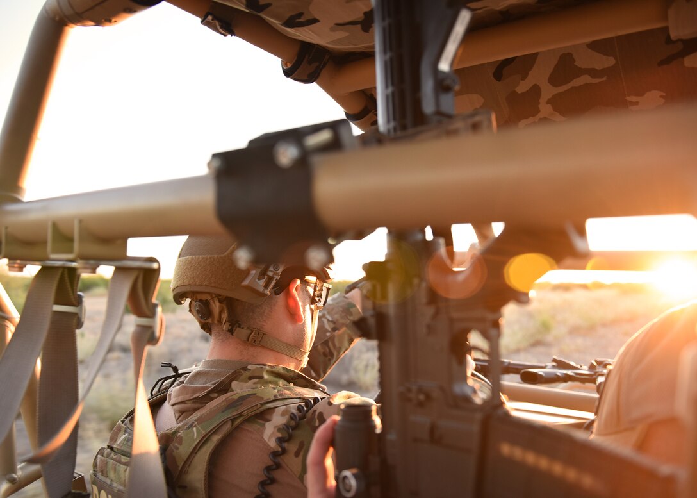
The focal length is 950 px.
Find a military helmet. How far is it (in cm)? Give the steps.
Position in the image: (227, 275)
Edges: (174, 267), (330, 279)
Apparent size = √((330 - 174)² + (279 - 267)²) = 156 px
Actual size ≈ 27.4 cm
Depth = focal length · actual size / apparent size = 950 · 27.4 / 156 = 166.9 cm
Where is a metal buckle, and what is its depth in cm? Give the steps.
Position in the image: (152, 324)
Edges: (152, 302), (155, 345)
Apparent size = √((155 - 152)² + (345 - 302)²) = 43 px
Actual size ≈ 5.7 cm
Depth = focal length · actual size / apparent size = 950 · 5.7 / 43 = 125.9 cm
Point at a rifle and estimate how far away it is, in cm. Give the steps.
Position in the image: (551, 370)
Edges: (475, 369), (606, 373)
Apparent size = √((606 - 475)² + (373 - 369)²) = 131 px
Actual size ≈ 27.2 cm
Depth = focal length · actual size / apparent size = 950 · 27.2 / 131 = 197.3 cm
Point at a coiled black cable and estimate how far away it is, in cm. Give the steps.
Position in the image: (282, 444)
Edges: (256, 497), (315, 396)
Apparent size = √((315 - 256)² + (497 - 396)²) = 117 px
Actual size ≈ 17.9 cm
Depth = focal length · actual size / apparent size = 950 · 17.9 / 117 = 145.3 cm
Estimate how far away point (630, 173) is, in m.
0.959
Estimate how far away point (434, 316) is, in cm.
111.5
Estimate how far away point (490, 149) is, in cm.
100.4
